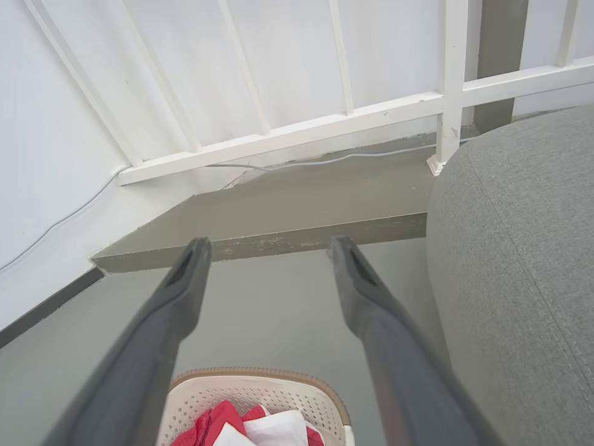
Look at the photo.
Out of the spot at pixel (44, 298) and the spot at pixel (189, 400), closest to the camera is the spot at pixel (189, 400).
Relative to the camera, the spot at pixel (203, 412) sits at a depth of 458 millimeters.
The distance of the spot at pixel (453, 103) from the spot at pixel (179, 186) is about 773 millimeters.
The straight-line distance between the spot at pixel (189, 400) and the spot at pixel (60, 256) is 659 millimeters.
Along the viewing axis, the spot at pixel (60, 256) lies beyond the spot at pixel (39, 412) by 206 millimeters.
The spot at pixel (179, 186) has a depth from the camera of 952 millimeters.
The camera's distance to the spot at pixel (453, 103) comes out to 648 millimeters.
